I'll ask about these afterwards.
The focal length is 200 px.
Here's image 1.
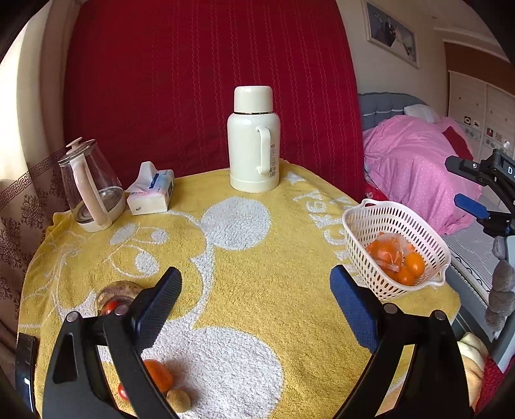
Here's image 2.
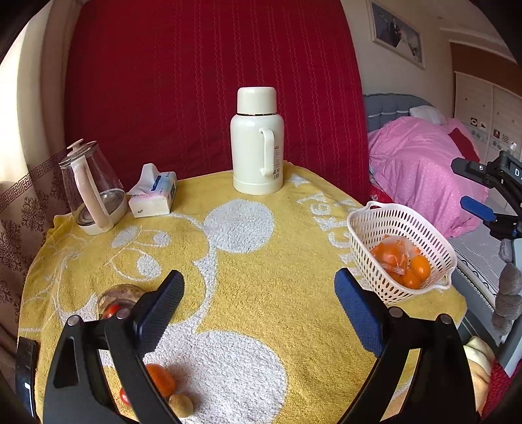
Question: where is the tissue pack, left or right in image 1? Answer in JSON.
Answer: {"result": "left"}

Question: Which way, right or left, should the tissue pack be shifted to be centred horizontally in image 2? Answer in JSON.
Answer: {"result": "right"}

